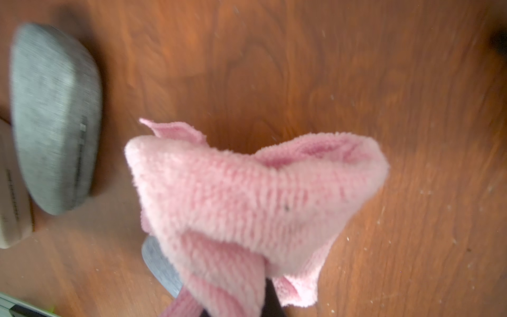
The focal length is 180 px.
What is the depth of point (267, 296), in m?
0.065
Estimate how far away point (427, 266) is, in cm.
12.4
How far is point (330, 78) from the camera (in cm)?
10.5
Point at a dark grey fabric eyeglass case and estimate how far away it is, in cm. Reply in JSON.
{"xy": [55, 78], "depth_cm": 12.1}
